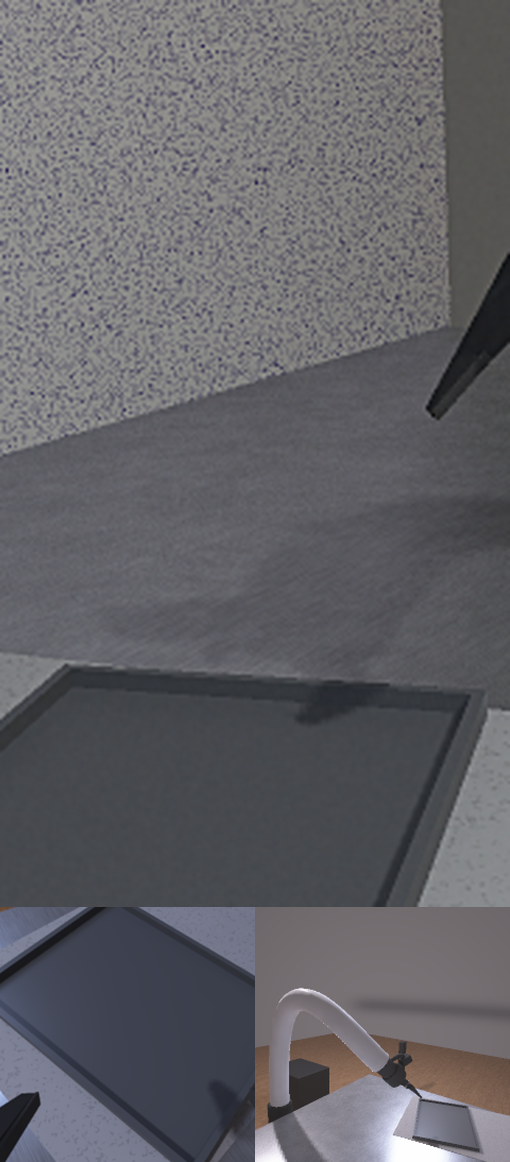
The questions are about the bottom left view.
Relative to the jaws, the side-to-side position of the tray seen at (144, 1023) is 0.002 m to the right.
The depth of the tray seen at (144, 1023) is 0.283 m.
